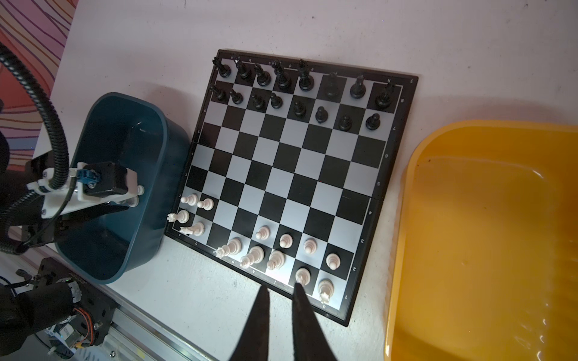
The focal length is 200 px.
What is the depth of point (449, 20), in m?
0.25
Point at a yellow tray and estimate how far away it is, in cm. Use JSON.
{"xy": [484, 300], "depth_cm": 21.0}
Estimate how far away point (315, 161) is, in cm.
25.9
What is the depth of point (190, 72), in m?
0.35
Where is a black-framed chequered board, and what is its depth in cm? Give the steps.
Position in the image: (296, 176)
Edges: (255, 280), (318, 62)
Apparent size = sqrt((318 - 255)^2 + (280 - 62)^2) = 227 px
True size ≈ 28.3 cm
Depth = focal length * true size / apparent size = 200 * 28.3 / 227 = 24.9 cm
